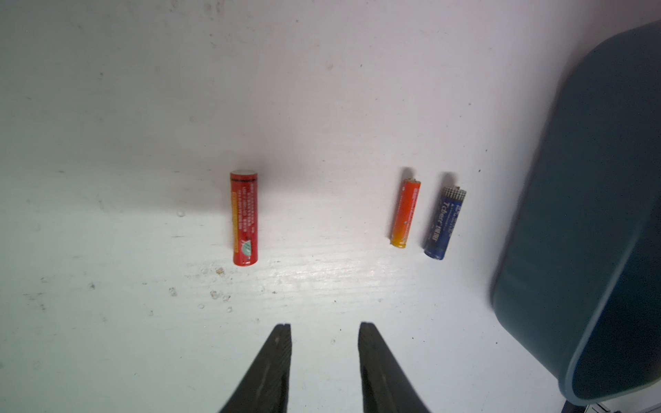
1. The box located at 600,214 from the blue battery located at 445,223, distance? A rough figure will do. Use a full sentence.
Measured point to point, the box and the blue battery located at 445,223 are 0.08 metres apart.
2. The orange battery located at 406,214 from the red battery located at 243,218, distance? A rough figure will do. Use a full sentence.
Measured point to point, the orange battery located at 406,214 and the red battery located at 243,218 are 0.10 metres apart.
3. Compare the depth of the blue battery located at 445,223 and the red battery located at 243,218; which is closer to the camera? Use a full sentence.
In this photo, of the blue battery located at 445,223 and the red battery located at 243,218, the one closer to the camera is the red battery.
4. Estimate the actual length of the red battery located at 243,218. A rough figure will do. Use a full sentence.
Physically, the red battery located at 243,218 is about 0.05 metres in length.
